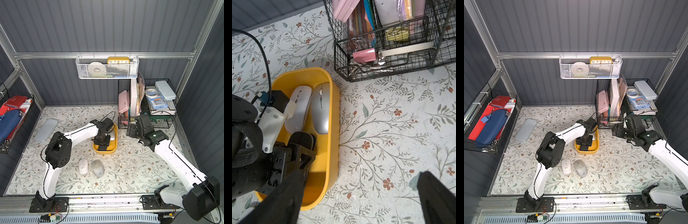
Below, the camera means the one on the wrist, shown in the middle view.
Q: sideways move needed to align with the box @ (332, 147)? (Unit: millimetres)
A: 57mm to the left
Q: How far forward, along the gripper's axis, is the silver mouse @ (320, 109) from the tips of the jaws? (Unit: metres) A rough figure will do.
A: 0.22m
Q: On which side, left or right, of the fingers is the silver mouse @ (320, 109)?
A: left
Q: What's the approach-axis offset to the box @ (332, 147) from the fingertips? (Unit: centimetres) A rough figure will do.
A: 14cm
